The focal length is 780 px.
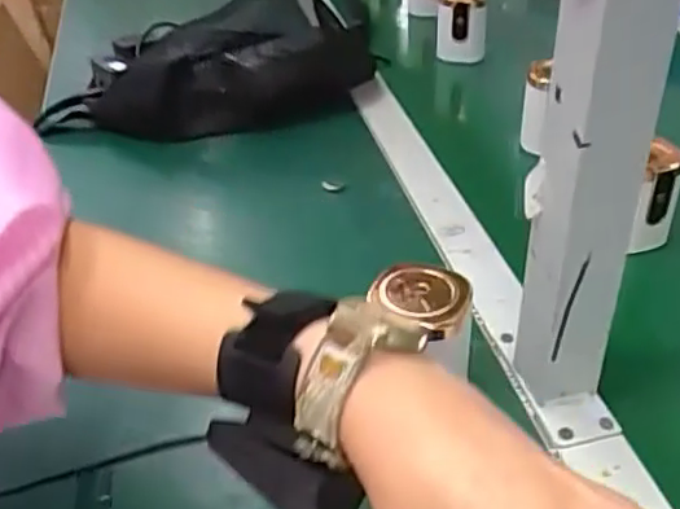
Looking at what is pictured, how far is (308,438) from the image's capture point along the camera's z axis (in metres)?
0.28

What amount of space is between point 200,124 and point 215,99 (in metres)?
0.03

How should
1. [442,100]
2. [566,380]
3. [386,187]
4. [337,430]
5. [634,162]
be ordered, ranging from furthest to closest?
[442,100]
[386,187]
[566,380]
[634,162]
[337,430]

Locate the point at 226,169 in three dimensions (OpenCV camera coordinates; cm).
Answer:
(-9.9, -7.5, 70.9)

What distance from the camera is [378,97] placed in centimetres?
81.6

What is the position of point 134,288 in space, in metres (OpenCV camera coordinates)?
(-0.083, 0.014, 0.329)

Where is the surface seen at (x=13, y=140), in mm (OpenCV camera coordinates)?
(-131, -46, 336)

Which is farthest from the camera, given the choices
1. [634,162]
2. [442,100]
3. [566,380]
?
[442,100]

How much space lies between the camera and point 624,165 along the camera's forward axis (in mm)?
355

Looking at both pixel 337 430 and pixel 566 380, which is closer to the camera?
pixel 337 430

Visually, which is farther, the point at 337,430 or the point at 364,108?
the point at 364,108

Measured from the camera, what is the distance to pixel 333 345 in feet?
0.92

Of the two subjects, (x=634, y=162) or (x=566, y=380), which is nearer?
(x=634, y=162)

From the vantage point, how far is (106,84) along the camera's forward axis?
770 mm

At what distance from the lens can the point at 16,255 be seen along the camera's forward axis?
0.32 m

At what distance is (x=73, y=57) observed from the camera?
1.34 metres

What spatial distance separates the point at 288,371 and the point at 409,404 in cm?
5.0

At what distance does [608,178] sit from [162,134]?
0.51 m

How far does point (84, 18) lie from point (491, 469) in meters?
1.22

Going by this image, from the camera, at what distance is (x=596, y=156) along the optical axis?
0.35 metres

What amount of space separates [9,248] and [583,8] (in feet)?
0.83

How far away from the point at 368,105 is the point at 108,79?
0.25 metres

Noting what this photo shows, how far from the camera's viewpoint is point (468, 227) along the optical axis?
24.19 inches
